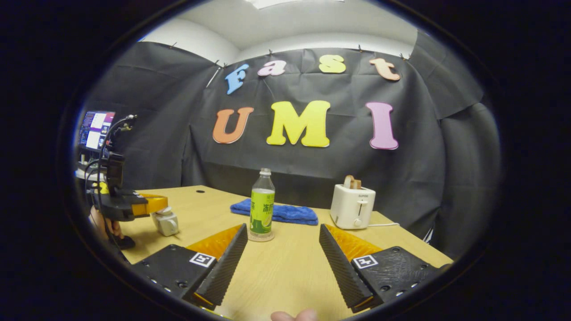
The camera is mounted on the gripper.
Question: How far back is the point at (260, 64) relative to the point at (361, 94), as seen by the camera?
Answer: The gap is 34.3cm.

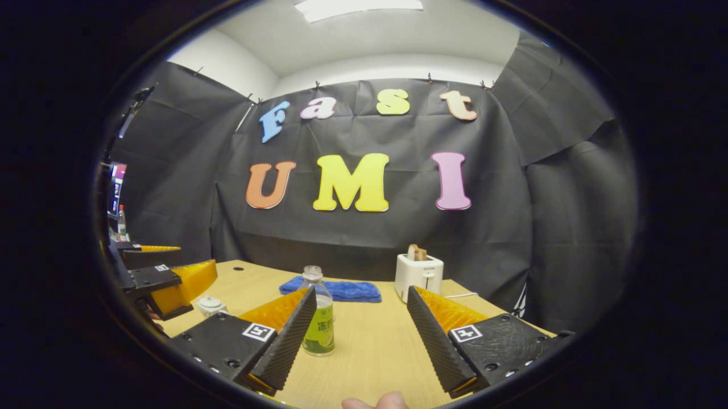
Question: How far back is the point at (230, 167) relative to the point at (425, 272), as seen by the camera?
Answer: The gap is 51.0cm.

